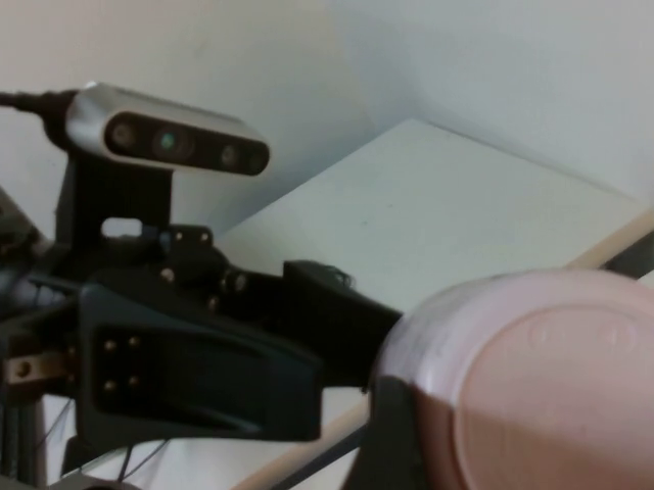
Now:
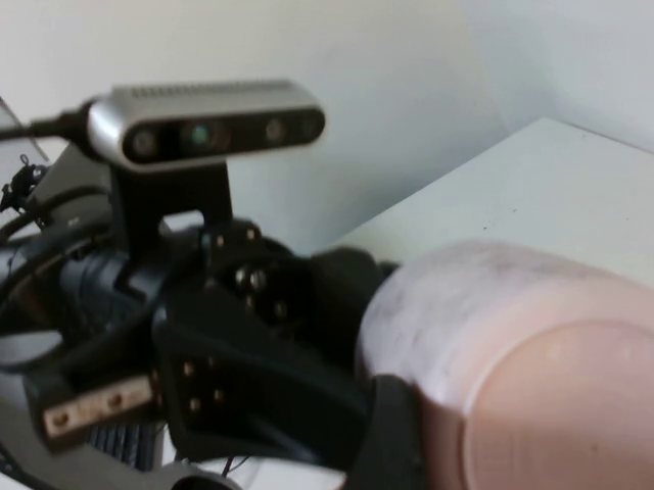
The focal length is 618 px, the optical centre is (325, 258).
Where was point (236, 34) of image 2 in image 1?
[103, 31]
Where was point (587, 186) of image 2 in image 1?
[451, 183]
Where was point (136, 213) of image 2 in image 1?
moved
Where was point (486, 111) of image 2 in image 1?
[357, 113]
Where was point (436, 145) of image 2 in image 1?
[312, 145]
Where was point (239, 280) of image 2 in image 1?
moved
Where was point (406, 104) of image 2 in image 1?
[281, 105]
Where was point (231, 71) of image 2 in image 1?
[98, 70]
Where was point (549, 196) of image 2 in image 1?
[419, 194]
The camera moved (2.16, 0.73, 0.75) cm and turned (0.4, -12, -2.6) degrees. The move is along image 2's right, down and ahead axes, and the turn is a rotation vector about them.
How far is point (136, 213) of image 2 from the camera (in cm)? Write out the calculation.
In image 1: it moved, so can't triangulate
Depth ≈ 22.3 cm
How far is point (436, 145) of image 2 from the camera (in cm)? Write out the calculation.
In image 1: (312, 145)
Lens distortion: small
Corrected for the turn = (312, 145) rotated by (-0.4, 12, 2.6) degrees = (448, 150)
Disparity in x = 448 - 436 = 12 px
Pixels from centre = 448 - 325 = 123 px
Depth = (focal length × move right - pixels from centre × move ahead) / disparity = (618 × 2.16 - 123 × 0.75) / 12 = (1334.88 - 92.25) / 12 = 1242.63 / 12 = 103.6 cm
